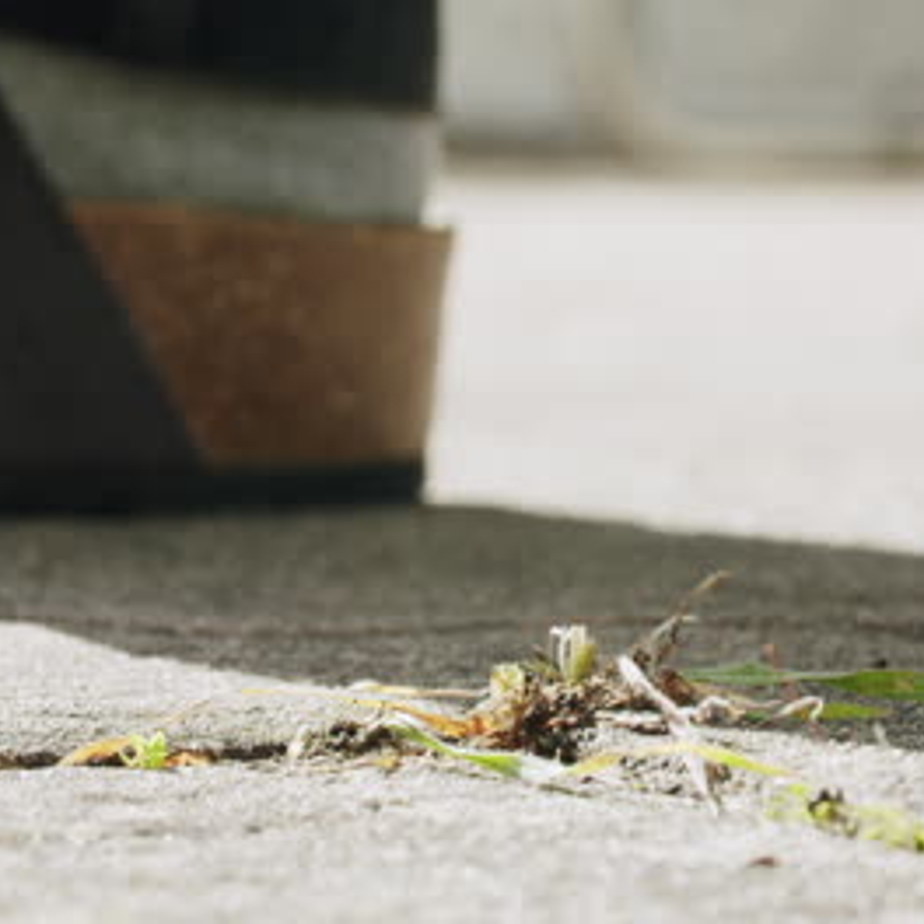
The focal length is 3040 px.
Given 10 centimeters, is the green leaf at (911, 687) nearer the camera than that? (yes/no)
No
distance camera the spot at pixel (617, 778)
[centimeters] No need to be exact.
26 centimeters
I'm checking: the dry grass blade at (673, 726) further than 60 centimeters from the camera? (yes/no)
No
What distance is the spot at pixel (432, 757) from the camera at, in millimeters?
265 millimeters
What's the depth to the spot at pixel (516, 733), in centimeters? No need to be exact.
27 centimeters
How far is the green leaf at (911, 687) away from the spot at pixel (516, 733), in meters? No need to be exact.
0.04 meters
